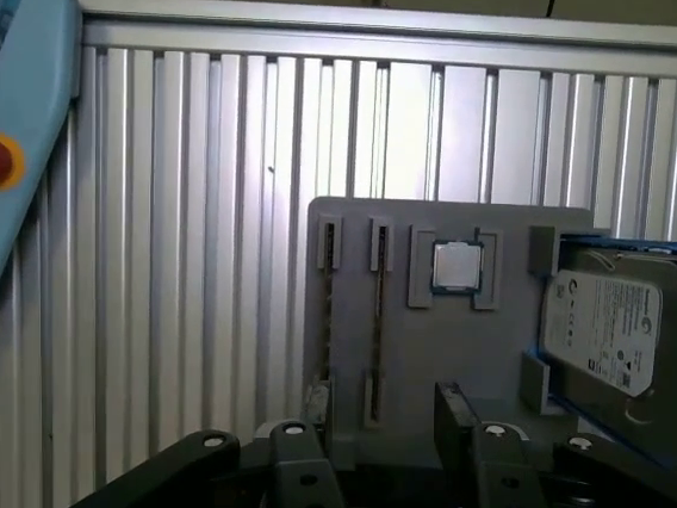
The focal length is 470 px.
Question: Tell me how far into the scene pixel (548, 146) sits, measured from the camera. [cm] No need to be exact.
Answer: 34cm from the camera.

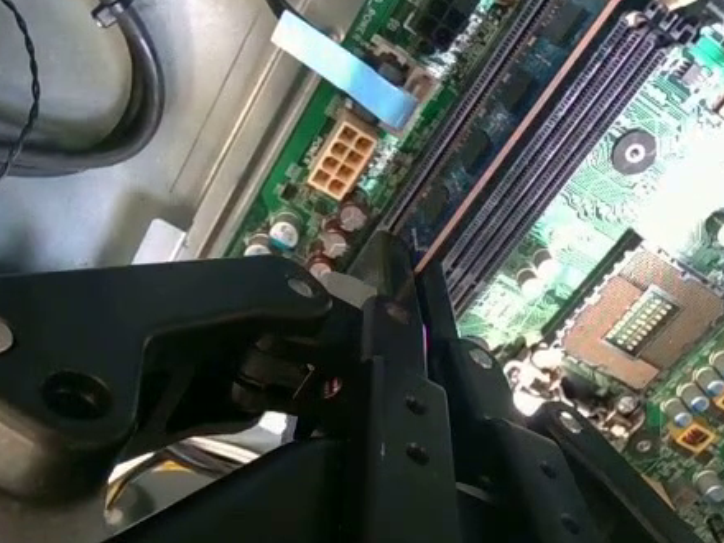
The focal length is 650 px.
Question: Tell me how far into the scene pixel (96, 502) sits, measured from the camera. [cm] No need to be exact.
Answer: 7cm from the camera.

